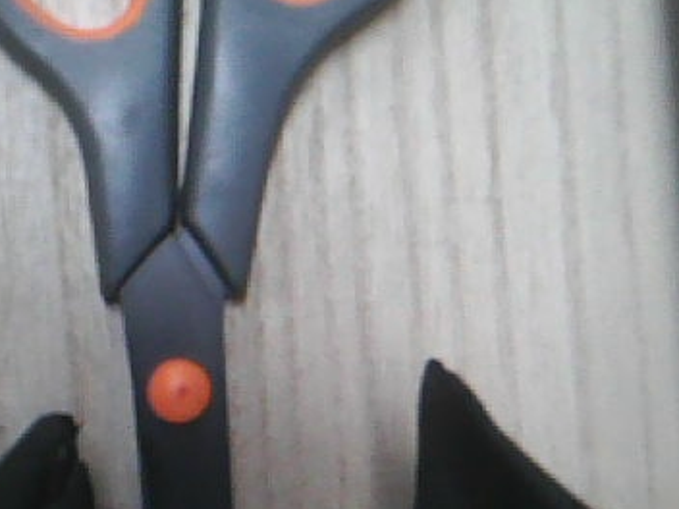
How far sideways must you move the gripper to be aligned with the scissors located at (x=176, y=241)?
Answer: left by 0.5 inches
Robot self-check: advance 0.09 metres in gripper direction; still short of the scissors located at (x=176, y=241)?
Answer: no
